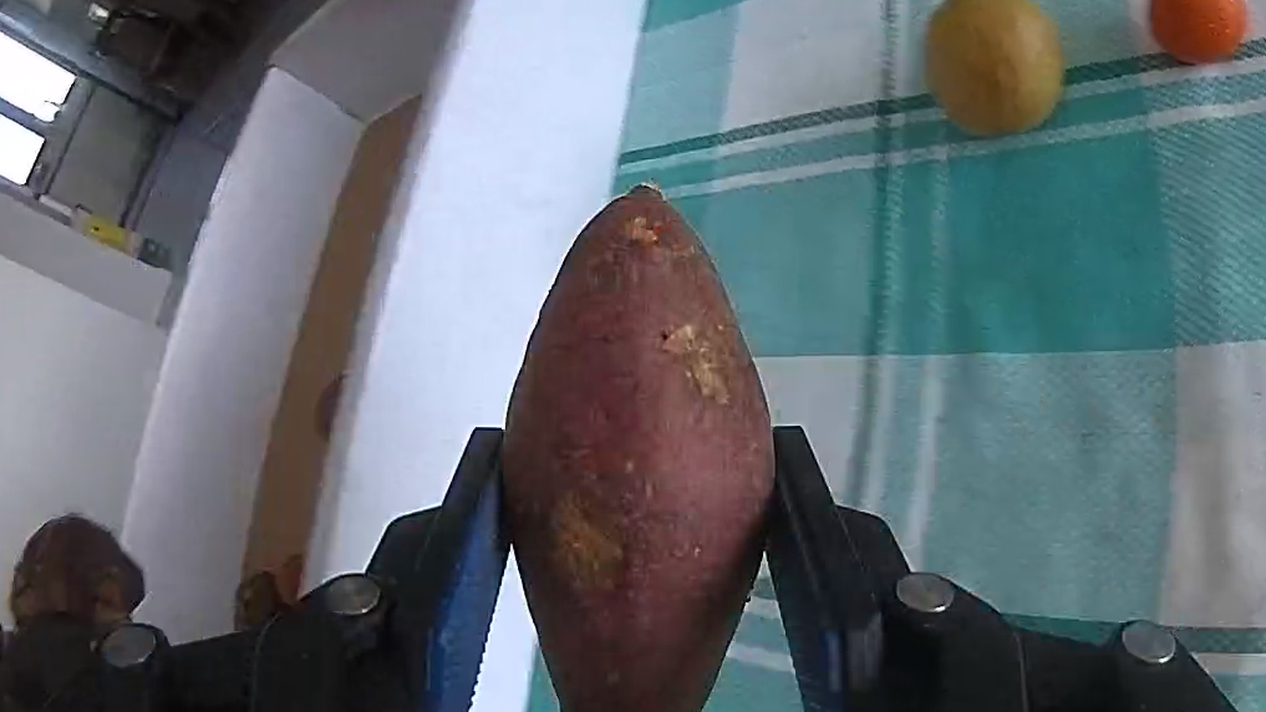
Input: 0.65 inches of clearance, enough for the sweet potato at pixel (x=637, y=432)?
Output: No
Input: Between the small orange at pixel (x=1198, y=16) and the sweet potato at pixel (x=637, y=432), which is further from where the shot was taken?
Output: The small orange
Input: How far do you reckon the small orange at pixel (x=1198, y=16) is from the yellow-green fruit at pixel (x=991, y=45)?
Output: 0.070 meters
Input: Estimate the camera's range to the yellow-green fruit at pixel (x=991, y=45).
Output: 0.203 meters
